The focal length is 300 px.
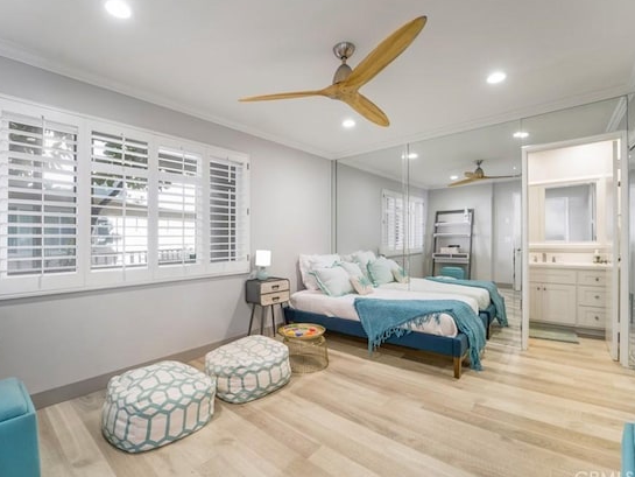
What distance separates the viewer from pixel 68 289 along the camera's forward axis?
238 cm

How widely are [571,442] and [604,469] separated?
232 mm

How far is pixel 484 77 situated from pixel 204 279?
338 centimetres

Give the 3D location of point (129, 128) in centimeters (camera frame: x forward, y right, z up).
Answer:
(278, -177, 103)

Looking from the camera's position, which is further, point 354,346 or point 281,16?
point 354,346

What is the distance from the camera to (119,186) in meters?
2.68

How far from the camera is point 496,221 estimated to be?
397 cm

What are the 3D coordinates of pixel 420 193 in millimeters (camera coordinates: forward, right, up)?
(4431, 1448, 648)

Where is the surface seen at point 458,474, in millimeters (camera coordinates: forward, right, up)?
(1700, 765, -1287)

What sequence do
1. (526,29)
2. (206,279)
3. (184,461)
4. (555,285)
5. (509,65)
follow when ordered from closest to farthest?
(184,461) < (526,29) < (509,65) < (206,279) < (555,285)

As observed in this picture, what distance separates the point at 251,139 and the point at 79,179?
2.02 metres

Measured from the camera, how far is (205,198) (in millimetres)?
3376

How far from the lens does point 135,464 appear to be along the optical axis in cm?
171

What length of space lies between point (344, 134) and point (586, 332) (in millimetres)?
4200

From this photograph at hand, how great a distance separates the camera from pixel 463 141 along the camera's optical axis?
13.3ft

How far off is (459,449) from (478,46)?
9.05ft

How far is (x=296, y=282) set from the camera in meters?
4.52

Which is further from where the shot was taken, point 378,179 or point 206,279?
point 378,179

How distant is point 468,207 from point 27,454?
4.60 meters

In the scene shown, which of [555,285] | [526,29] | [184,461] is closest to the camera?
[184,461]

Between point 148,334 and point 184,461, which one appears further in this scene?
point 148,334

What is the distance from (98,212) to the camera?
256 cm

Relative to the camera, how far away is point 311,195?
4.87 meters
